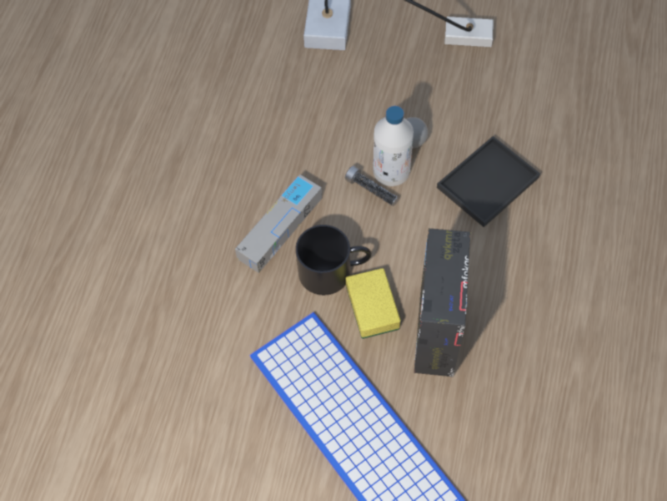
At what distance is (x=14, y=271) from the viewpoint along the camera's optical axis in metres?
1.719

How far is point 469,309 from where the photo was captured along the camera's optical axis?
166.6cm

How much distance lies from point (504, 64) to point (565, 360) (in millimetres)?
618

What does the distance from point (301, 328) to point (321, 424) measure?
16.9 centimetres

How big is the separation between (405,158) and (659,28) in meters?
0.631

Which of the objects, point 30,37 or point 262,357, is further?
point 30,37

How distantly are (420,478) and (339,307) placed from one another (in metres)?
0.323

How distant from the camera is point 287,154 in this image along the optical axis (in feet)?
5.980

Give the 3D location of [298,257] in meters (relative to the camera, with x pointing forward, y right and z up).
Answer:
(1.624, -0.058, -0.012)

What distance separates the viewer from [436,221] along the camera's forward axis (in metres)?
1.748

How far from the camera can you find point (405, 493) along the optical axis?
1503 millimetres

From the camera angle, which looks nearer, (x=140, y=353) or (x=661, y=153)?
(x=140, y=353)

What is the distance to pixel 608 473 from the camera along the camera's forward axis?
5.015 ft

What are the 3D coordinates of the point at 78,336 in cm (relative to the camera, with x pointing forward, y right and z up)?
(165.8, -42.9, -14.4)

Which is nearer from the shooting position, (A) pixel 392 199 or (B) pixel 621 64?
(A) pixel 392 199

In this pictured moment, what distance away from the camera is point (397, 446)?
5.047ft

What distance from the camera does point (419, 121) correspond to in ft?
5.864
